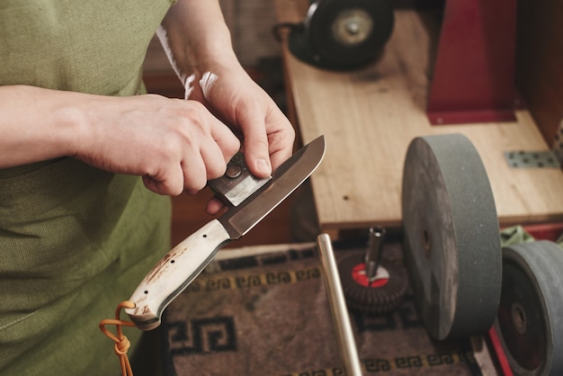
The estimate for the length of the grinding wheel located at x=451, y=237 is 0.205 m.
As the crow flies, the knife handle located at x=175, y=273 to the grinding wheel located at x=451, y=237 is 0.295 m.
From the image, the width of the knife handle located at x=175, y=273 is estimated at 0.032 m.
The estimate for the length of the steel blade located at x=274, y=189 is 0.121 m.
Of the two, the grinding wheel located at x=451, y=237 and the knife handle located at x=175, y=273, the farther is the grinding wheel.
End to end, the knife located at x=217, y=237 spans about 0.231 m.
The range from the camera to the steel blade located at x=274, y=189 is 0.897 m.
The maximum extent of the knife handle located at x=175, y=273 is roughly 0.112 m.
